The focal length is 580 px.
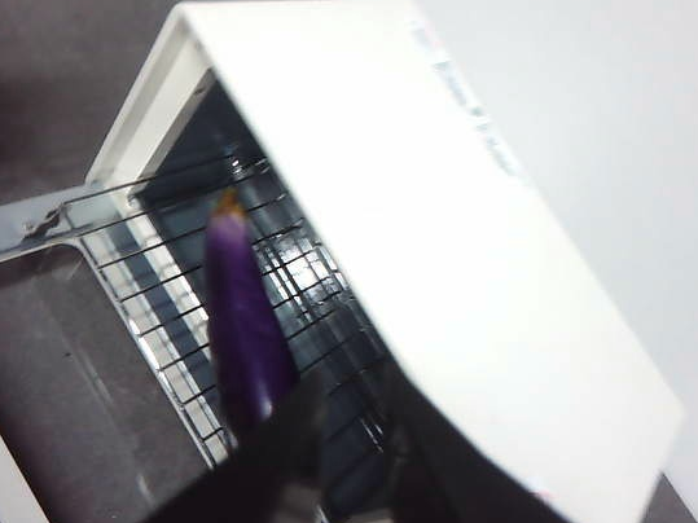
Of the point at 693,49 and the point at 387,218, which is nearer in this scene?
the point at 387,218

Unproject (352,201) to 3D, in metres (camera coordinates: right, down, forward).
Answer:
(0.002, -0.031, 0.300)

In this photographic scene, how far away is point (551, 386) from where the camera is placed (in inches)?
12.90

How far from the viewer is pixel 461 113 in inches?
15.94

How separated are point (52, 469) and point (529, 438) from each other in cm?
27.3

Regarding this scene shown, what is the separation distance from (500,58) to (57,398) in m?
0.556

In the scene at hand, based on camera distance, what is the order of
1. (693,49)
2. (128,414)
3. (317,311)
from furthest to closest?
(693,49) → (317,311) → (128,414)

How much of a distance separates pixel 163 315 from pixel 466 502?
357mm

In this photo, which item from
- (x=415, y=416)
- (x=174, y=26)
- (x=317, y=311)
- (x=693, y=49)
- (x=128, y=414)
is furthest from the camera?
(x=693, y=49)

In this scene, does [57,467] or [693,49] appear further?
[693,49]

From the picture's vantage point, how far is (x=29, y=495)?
30.8cm

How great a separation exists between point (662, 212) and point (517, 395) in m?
0.403

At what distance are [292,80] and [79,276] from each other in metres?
0.212

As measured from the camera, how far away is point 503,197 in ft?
1.274

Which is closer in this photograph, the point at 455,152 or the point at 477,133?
the point at 455,152

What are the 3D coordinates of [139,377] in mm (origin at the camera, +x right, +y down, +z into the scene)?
(-143, 79, 402)

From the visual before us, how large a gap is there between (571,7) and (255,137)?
1.498 ft

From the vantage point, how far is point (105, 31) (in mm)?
507

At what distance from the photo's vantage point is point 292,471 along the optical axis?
8.3 centimetres

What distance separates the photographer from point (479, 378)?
29.6 cm

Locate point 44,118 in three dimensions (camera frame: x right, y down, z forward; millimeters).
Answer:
(-229, -108, 440)

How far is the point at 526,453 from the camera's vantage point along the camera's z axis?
29.1cm

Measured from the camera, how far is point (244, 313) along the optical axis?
345 mm
